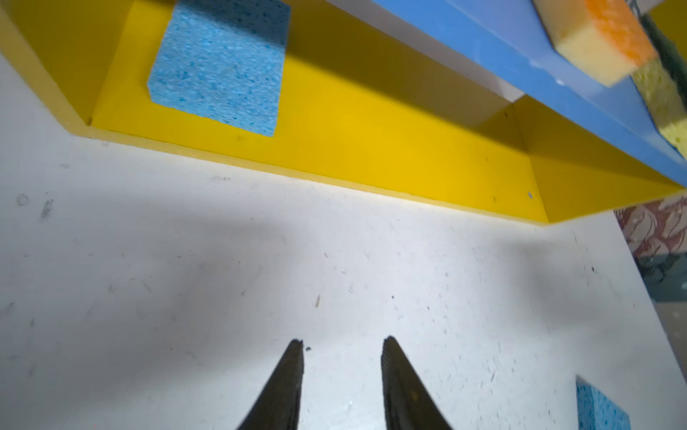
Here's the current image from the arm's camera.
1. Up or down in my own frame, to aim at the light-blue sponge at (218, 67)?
Up
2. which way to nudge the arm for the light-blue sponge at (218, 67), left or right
Left
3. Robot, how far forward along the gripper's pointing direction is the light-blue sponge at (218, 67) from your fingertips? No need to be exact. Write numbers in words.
Twelve centimetres
